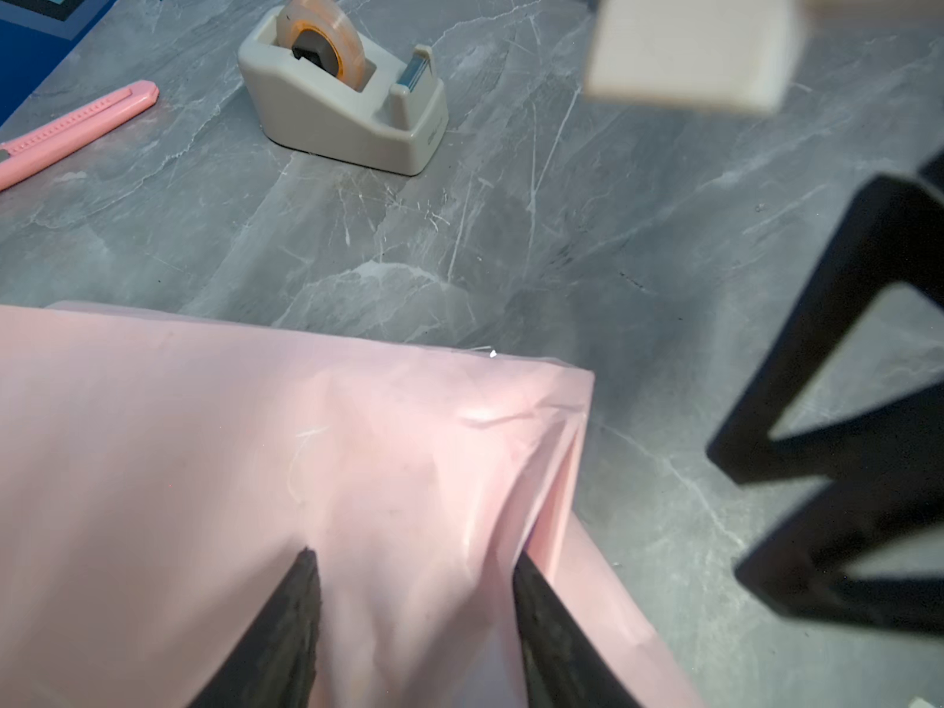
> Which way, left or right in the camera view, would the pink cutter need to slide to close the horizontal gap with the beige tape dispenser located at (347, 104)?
right
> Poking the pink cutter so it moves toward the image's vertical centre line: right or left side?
left
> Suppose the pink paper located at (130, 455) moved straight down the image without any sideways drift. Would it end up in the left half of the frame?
yes
